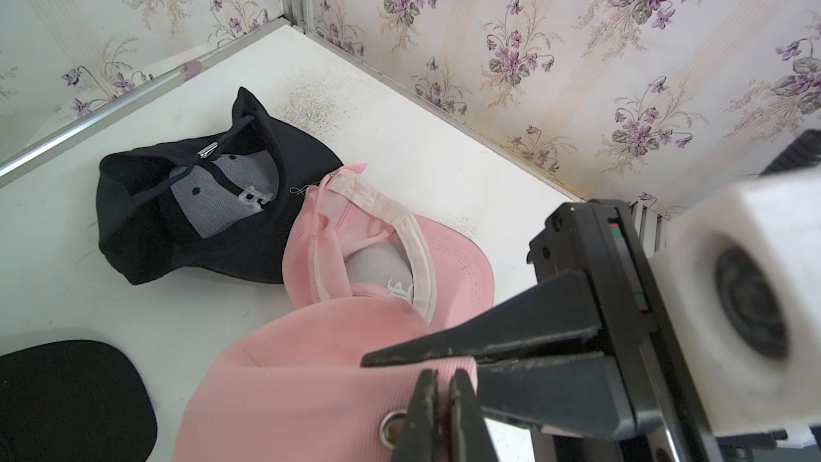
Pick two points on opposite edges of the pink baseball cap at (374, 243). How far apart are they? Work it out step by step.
Actual size: about 24.2 cm
Edge pixels: (291, 230), (488, 262)
Size in the image = sqrt((488 - 291)^2 + (262 - 230)^2) = 200 px
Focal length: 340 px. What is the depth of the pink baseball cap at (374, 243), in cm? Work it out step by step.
Distance = focal length * actual size / size in the image = 340 * 24.2 / 200 = 41.1 cm
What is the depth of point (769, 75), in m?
0.424
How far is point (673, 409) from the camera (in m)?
0.105
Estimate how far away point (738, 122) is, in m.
0.471
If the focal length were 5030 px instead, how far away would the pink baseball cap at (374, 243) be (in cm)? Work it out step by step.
Distance = focal length * actual size / size in the image = 5030 * 24.2 / 200 = 608.6 cm
